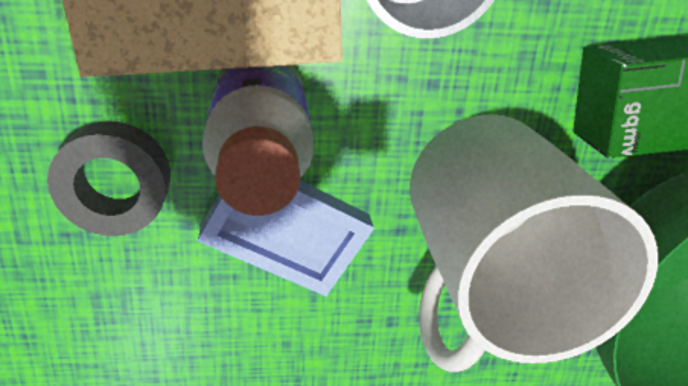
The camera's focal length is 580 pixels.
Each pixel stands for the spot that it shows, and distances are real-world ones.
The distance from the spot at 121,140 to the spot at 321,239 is 4.7 inches.
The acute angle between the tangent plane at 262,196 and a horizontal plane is 0°.
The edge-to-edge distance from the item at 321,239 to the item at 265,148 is 0.4 inches.
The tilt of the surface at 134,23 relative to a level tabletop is 0°.
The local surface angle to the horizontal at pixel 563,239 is 89°.
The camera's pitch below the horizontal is 62°.
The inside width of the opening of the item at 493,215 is 3.0 inches.
